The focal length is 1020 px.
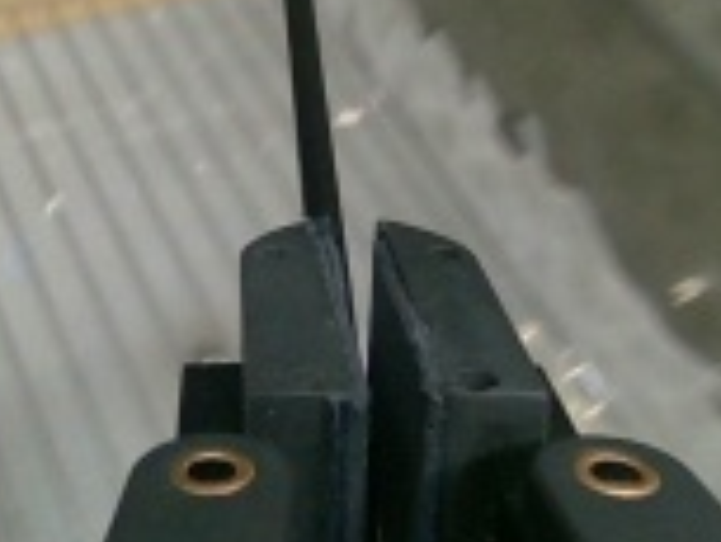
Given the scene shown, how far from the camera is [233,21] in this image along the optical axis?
0.27 metres

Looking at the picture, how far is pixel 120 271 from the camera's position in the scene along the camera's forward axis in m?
0.22

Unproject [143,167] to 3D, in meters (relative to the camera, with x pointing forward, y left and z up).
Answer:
(0.236, 0.051, 0.024)

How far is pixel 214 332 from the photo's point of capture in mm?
214

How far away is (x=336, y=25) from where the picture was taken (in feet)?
0.90

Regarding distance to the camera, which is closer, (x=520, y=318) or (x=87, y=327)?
(x=87, y=327)

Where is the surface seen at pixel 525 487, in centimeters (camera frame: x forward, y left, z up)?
(7.3, -1.1, -1.5)

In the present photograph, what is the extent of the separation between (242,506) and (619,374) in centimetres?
16.1

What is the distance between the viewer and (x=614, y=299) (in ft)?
0.69

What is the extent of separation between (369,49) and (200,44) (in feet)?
0.14

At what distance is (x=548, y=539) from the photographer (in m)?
0.07

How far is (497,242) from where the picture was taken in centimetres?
23.9

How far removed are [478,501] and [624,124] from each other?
0.13m

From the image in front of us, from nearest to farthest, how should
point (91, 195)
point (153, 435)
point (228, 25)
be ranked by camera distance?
point (153, 435), point (91, 195), point (228, 25)

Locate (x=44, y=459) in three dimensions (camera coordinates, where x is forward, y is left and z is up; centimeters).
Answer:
(19.1, 6.0, -3.6)

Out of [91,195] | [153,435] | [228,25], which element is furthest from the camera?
[228,25]

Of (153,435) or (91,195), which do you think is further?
(91,195)

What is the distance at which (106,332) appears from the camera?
20.9cm

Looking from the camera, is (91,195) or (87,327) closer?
(87,327)

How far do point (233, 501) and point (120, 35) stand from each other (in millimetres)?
215

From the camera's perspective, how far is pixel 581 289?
0.22 metres

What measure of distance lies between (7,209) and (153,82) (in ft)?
0.17
